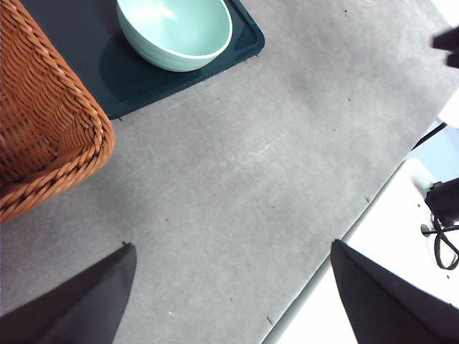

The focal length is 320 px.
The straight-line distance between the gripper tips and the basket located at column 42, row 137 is 231 mm.
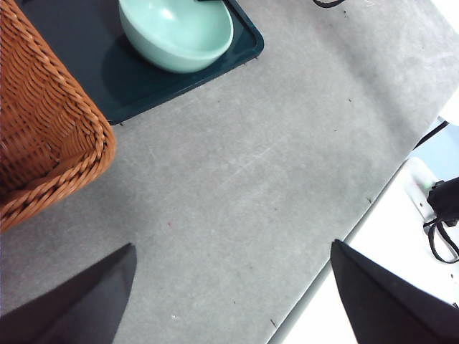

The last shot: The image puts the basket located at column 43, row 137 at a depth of 279 mm.
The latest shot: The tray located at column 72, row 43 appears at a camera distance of 329 mm.
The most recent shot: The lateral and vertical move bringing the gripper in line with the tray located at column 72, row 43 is 164 mm left and 78 mm up.
